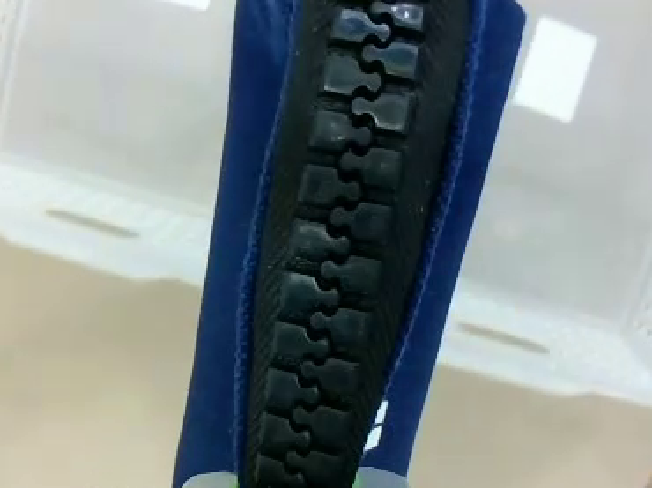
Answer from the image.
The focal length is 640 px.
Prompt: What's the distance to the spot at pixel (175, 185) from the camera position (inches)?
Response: 13.8 in

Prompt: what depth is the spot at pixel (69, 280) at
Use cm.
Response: 36.9 cm

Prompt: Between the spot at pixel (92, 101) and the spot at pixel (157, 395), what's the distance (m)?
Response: 0.184 m

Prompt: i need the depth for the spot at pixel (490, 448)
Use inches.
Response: 15.1 in

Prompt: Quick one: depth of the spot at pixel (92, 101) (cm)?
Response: 34.1 cm

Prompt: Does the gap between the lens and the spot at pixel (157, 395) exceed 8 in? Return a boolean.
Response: True

